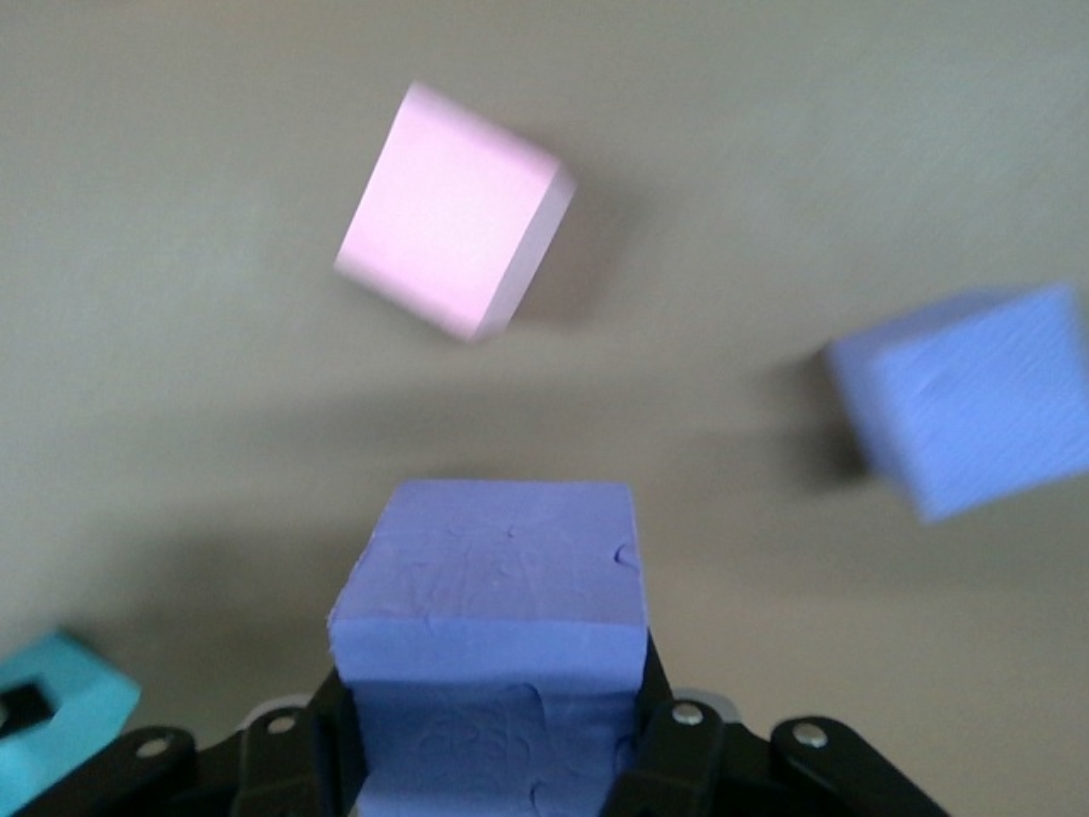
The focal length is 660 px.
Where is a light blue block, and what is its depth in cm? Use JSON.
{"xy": [965, 392], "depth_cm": 20.8}
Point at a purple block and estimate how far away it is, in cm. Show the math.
Position in the image: (489, 617)
Endpoints: (332, 648), (645, 648)
Span in pixels = 645 − 332 = 313 px
Real span ≈ 5.9 cm
Distance from the camera = focal length × real span ÷ span in pixels = 660 × 5.9 ÷ 313 = 12.4 cm
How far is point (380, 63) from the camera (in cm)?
27.7
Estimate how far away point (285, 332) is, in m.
0.305
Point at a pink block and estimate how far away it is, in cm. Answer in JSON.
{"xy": [463, 205], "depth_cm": 22.3}
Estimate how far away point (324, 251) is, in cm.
29.6
